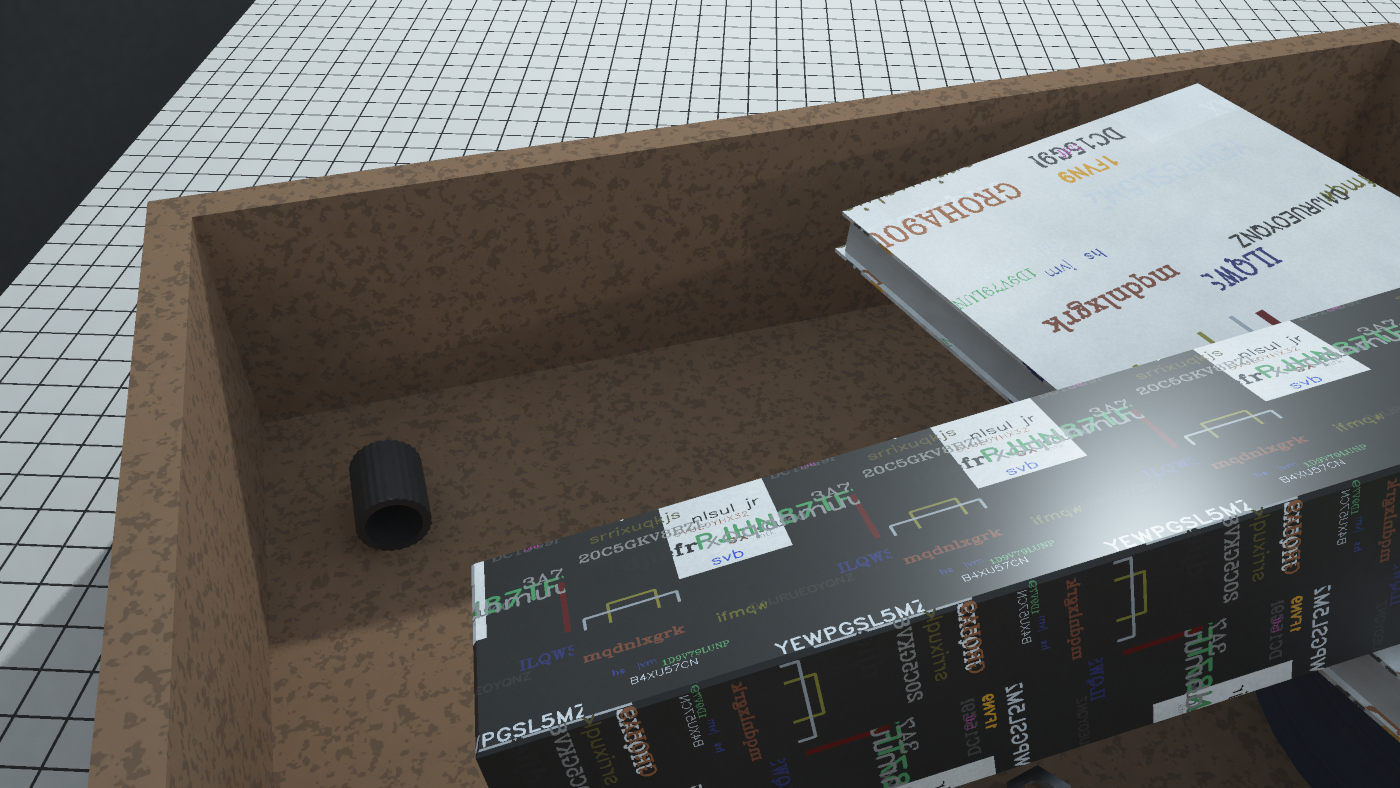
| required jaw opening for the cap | 1.9 centimeters |
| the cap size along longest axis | 2.9 centimeters |
